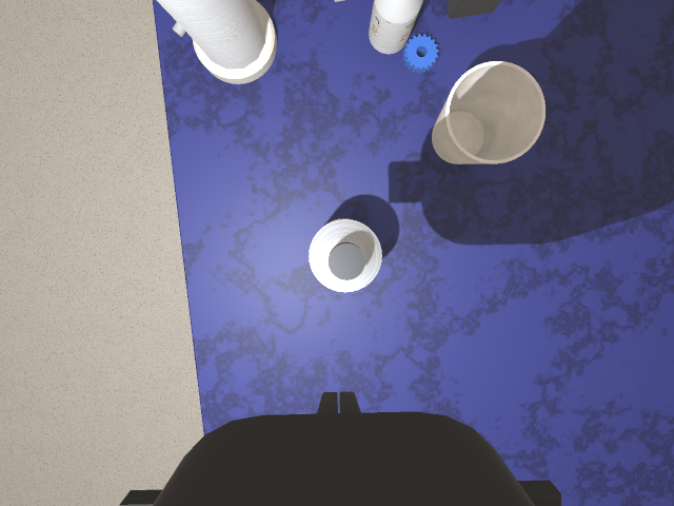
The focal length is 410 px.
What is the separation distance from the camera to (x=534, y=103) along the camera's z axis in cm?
36.8

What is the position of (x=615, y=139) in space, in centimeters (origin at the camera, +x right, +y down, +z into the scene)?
(32.2, -13.1, 46.9)

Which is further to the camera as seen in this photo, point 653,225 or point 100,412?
point 100,412

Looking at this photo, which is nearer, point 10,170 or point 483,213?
point 483,213

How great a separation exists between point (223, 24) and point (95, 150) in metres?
0.94

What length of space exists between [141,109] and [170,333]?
61.1 centimetres

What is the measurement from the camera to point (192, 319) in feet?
1.60

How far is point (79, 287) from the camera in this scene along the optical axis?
112.0 cm

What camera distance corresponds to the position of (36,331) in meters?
1.13

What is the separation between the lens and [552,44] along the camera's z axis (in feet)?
1.51

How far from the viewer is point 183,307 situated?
44.32 inches

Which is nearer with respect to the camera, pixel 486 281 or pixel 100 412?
pixel 486 281

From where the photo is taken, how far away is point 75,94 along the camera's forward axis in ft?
3.52

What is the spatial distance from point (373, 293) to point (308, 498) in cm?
42.6

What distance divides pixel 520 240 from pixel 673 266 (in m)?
0.19

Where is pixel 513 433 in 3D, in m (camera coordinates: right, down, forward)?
(0.218, 0.223, 0.501)

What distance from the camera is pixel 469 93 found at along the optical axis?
1.354 ft
